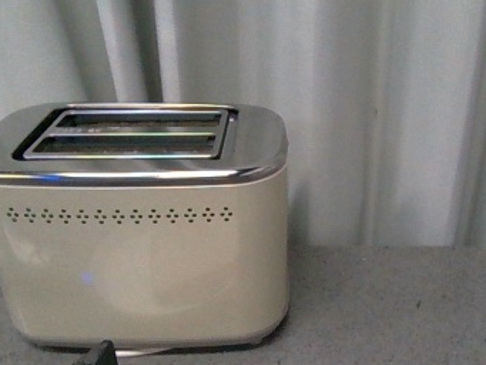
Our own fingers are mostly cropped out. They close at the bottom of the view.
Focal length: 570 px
finger-to-toaster gap: 35.0 cm
